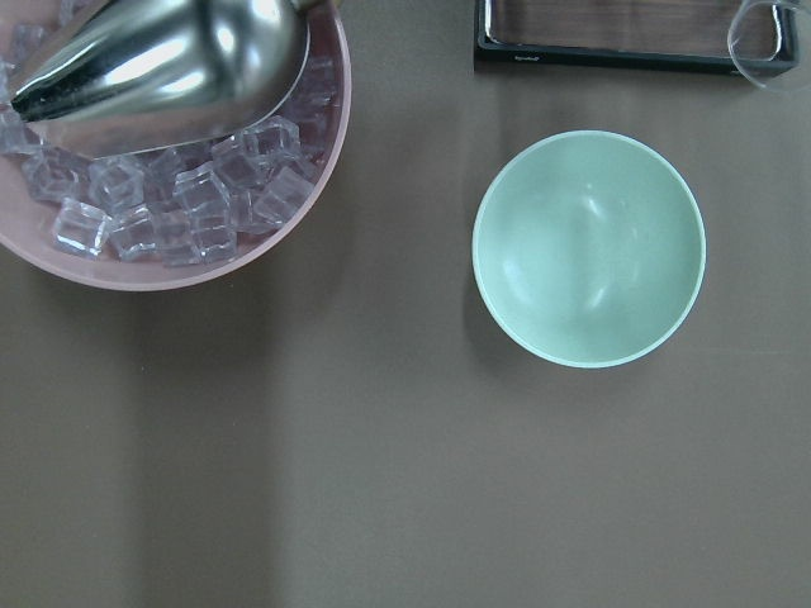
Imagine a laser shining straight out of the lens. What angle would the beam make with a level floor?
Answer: 86°
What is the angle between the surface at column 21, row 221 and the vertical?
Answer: 19°
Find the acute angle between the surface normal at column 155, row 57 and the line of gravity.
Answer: 25°
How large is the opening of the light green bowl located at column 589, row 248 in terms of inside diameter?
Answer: 0.13 m
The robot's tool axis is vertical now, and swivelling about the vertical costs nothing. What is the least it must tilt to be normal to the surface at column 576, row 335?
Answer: 61°
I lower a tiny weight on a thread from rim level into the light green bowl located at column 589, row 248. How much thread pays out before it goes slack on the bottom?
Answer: 0.05 m
